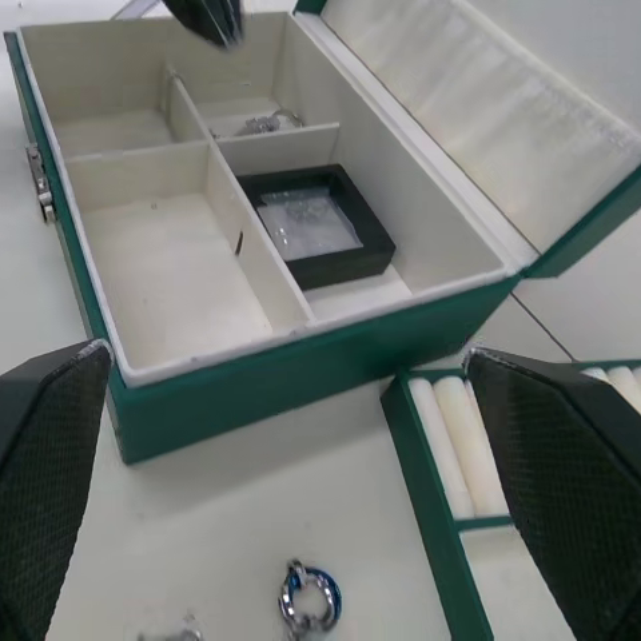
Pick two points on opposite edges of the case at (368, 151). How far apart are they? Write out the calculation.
True span ≈ 21.7 cm
Endpoints: (65, 249), (576, 85)
Apparent span = √((576 - 65)² + (249 - 85)²) = 537 px
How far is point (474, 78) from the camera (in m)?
0.249
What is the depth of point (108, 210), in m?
0.278
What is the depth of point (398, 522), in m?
0.214
